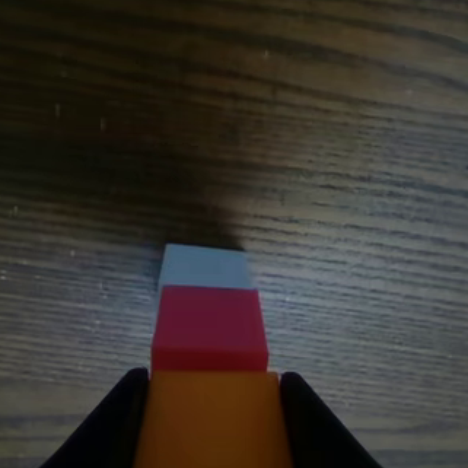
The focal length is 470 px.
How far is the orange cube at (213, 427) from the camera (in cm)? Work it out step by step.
Real size ≈ 2.4 cm
Opposite edges: (142, 427), (285, 427)
Size in pixels = 285 − 142 = 143 px
Depth = focal length × real size ÷ size in pixels = 470 × 2.4 ÷ 143 = 7.9 cm
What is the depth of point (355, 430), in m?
0.178
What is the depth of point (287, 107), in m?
0.134
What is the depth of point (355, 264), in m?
0.152
